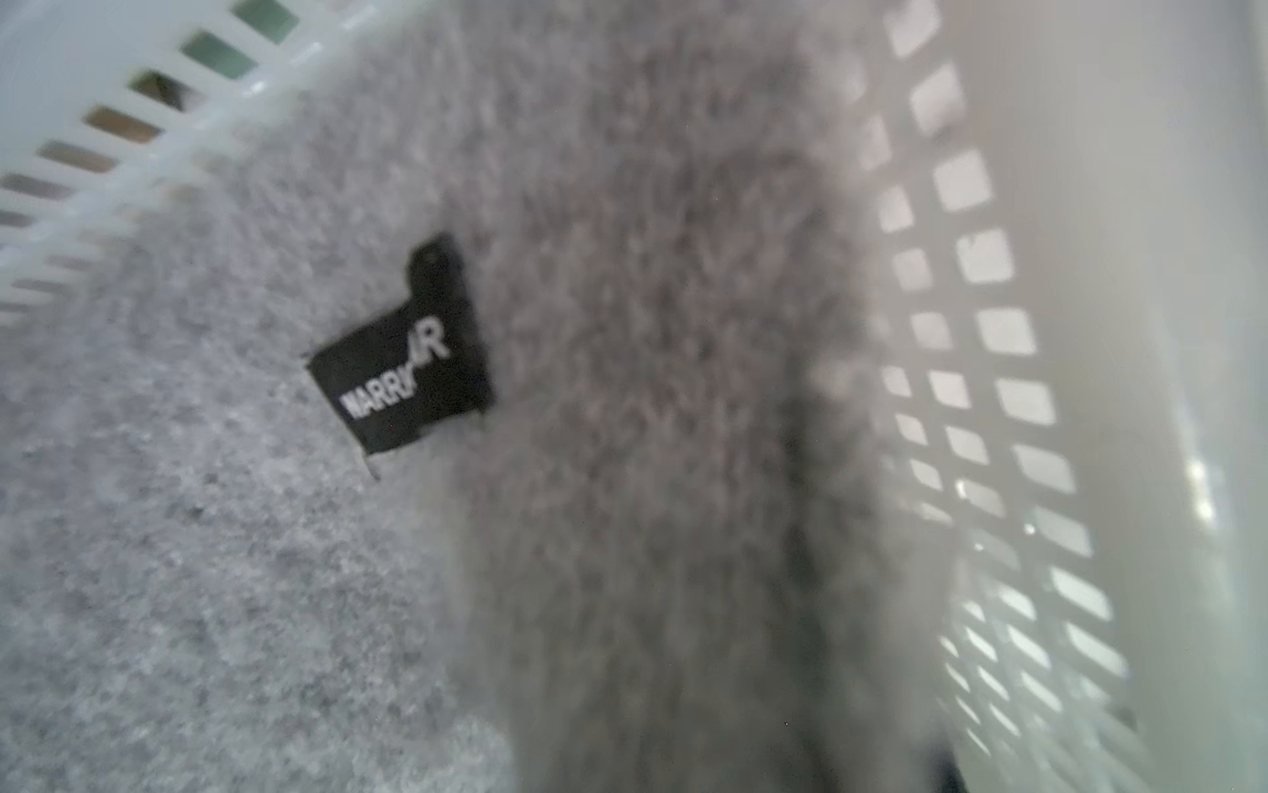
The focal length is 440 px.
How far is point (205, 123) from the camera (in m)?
0.079
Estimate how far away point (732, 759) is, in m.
0.101
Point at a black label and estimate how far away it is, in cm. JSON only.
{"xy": [403, 375], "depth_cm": 9.0}
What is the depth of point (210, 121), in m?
0.078
